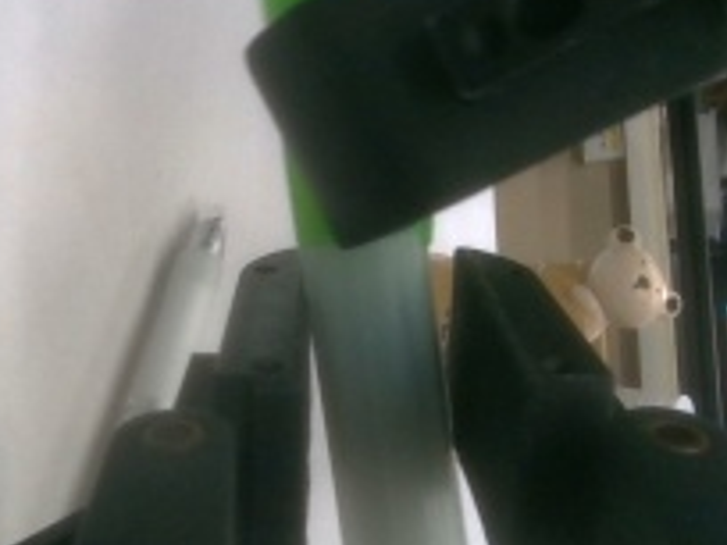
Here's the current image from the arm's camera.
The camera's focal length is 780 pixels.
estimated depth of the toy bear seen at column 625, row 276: 263 mm
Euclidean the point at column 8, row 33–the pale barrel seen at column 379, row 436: 104 mm
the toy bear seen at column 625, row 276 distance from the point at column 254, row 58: 213 mm
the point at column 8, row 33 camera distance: 136 mm
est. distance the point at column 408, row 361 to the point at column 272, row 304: 17 mm
